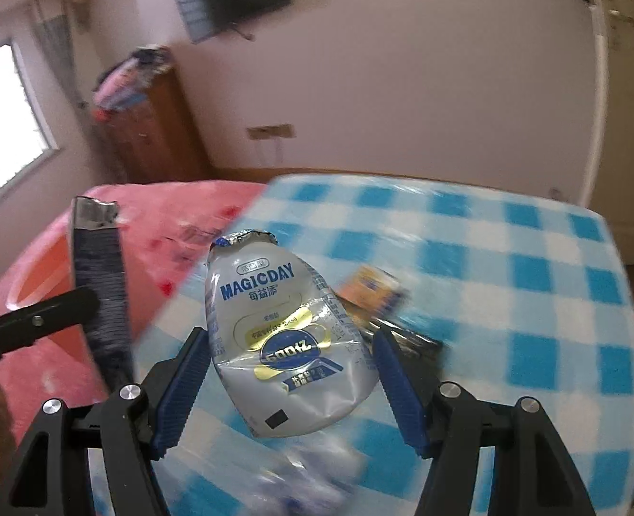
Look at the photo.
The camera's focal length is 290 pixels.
**Question:** What's the range from the camera to the table @ <530, 305>?
[A] 16 cm [B] 25 cm [C] 11 cm [D] 38 cm
**Answer:** [B]

**Question:** If you measured from the camera, would the crushed white MAGICDAY bottle @ <283, 328> or the pink bed @ <178, 214> be closer?
[A] the crushed white MAGICDAY bottle [B] the pink bed
**Answer:** [A]

**Question:** Report the depth value at the carton @ <101, 295>.
[A] 14 cm [B] 6 cm [C] 4 cm [D] 9 cm
**Answer:** [A]

**Question:** distance from the carton @ <101, 295> to the pink bed @ <178, 214>?
[A] 132 cm [B] 70 cm
**Answer:** [B]

**Question:** Is it pixel <353, 98> or pixel <339, 16> that's farther from the camera?
[A] pixel <353, 98> [B] pixel <339, 16>
**Answer:** [A]

